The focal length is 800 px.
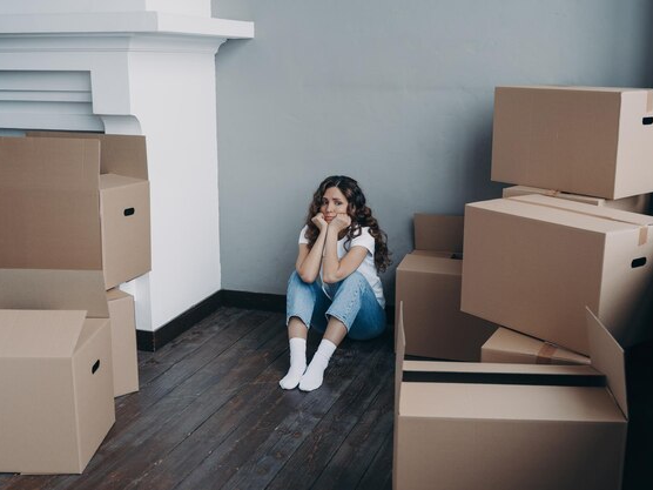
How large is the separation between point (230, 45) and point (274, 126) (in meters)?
0.37

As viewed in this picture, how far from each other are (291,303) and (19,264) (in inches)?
36.7

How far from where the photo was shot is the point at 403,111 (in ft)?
10.2

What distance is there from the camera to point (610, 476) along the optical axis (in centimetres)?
156

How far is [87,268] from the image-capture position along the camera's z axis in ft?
8.25

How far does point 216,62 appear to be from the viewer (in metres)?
3.32

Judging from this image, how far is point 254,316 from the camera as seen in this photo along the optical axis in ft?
11.2

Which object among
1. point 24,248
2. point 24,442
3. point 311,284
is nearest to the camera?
point 24,442

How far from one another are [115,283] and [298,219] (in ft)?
3.13

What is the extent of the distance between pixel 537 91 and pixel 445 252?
82 centimetres

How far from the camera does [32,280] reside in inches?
87.5

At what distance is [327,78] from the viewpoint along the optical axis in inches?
125

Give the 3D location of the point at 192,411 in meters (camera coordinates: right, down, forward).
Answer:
(-0.42, 0.52, 2.52)

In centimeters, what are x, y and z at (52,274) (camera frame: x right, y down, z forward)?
(-75, 8, 222)

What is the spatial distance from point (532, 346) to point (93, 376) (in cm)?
119

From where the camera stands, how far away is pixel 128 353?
2.58 meters

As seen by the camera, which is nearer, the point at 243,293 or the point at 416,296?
the point at 416,296

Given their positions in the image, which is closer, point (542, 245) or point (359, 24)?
point (542, 245)

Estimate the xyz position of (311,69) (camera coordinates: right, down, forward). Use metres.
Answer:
(-0.06, -0.70, 3.19)

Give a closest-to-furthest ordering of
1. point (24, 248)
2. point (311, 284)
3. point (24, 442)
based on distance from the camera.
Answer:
point (24, 442)
point (24, 248)
point (311, 284)

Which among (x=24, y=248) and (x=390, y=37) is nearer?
(x=24, y=248)

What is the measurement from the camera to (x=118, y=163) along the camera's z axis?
2.74 metres

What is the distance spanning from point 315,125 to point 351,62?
290 mm
